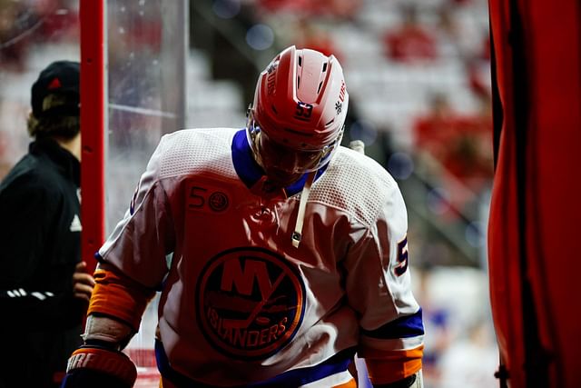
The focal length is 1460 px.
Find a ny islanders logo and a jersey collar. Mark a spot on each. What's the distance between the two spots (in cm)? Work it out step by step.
Ny islanders logo: at (250, 303), depth ≈ 334.2 cm
Jersey collar: at (255, 169), depth ≈ 337.8 cm
Gap across the image ≈ 30.6 cm
Depth gap = 337.8 - 334.2 = 3.6 cm
Straight-line distance = sqrt(gap across the image^2 + depth gap^2) = sqrt(30.6^2 + 3.6^2) = 30.8 cm
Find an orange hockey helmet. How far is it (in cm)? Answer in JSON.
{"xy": [298, 112], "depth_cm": 324.3}
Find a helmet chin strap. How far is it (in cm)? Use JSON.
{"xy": [302, 209], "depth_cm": 332.8}
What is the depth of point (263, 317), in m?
3.35
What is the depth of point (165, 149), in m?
3.46
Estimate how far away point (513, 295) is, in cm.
286.0
